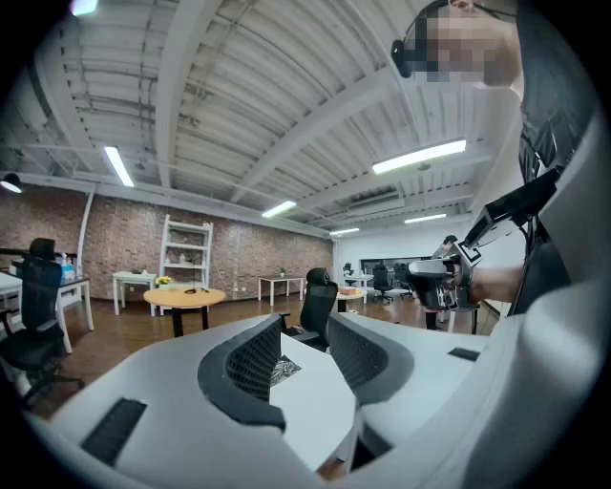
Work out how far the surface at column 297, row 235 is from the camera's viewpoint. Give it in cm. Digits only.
570.0
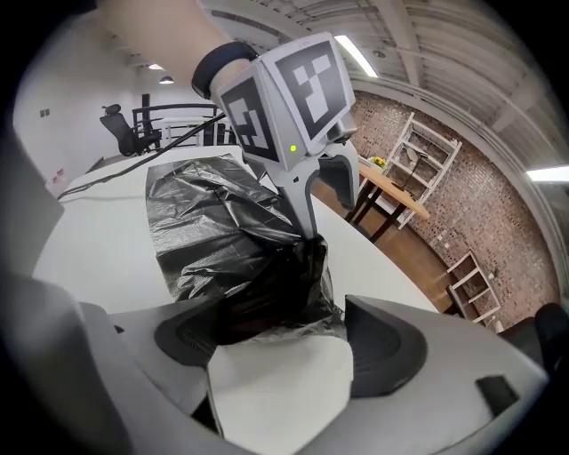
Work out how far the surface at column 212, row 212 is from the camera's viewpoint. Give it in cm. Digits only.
13.8
